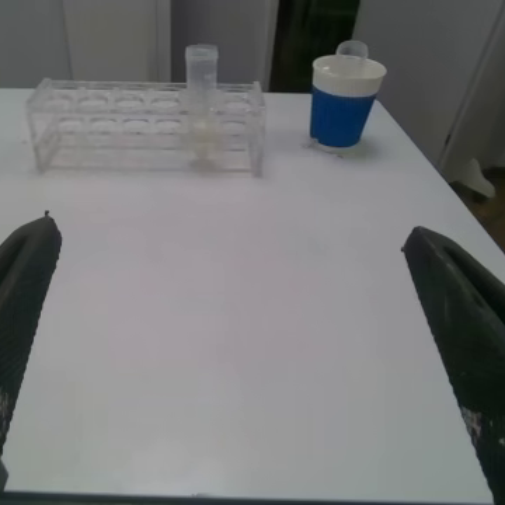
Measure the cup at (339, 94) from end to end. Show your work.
Physical size: about 11.4 cm
Edge pixels: (320, 143), (359, 43)
Apparent size = sqrt((359 - 320)^2 + (143 - 43)^2) = 107 px
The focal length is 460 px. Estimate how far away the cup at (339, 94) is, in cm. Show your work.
Depth = focal length * physical size / apparent size = 460 * 11.4 / 107 = 49.0 cm
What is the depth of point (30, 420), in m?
0.267
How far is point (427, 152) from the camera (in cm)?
160.4
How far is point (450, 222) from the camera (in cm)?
42.1
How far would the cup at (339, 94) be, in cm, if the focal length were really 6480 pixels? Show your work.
Depth = focal length * physical size / apparent size = 6480 * 11.4 / 107 = 690.4 cm
